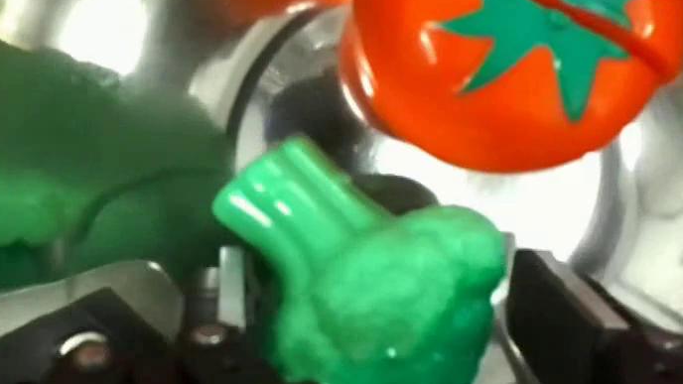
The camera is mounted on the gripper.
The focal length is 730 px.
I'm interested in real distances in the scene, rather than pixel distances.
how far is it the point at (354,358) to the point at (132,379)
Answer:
4.2cm
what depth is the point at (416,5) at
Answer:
12.9cm
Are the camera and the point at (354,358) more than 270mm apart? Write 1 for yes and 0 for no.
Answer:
0
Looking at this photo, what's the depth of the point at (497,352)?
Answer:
16.4cm
